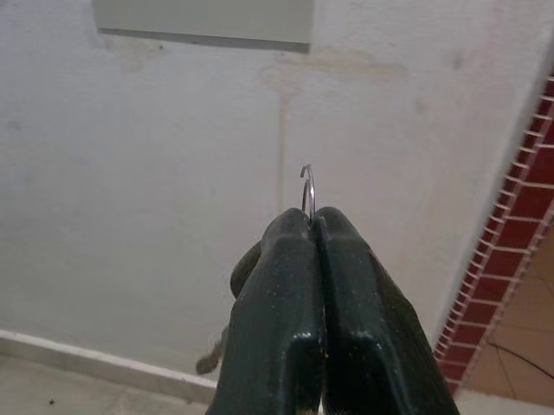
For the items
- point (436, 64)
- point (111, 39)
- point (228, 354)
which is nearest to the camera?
point (228, 354)

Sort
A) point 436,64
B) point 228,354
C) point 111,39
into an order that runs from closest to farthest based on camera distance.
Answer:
point 228,354
point 436,64
point 111,39

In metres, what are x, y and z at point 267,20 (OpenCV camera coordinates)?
(-0.010, -0.228, 0.443)

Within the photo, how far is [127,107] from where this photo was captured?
54.9 centimetres

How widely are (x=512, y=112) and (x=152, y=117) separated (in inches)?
19.65

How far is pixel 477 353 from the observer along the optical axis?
0.596m

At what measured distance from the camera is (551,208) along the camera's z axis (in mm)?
450

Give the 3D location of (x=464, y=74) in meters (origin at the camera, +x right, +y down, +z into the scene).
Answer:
(0.231, -0.154, 0.427)

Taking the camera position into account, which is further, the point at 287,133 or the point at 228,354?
the point at 287,133

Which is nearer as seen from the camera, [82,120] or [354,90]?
[354,90]

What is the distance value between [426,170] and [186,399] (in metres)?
0.816

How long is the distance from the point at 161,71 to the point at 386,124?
12.89 inches

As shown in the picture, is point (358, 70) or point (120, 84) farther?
point (120, 84)

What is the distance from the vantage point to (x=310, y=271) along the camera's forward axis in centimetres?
6.6

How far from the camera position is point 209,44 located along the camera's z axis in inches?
18.69

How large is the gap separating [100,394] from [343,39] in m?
0.998

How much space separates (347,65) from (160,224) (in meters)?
0.425

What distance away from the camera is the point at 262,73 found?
1.569 ft

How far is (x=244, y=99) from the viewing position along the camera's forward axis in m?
0.501

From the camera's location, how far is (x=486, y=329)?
0.567 metres

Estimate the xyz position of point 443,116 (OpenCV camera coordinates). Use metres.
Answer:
(0.218, -0.110, 0.455)

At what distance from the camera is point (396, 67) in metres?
0.439

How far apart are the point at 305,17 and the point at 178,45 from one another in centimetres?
17.8
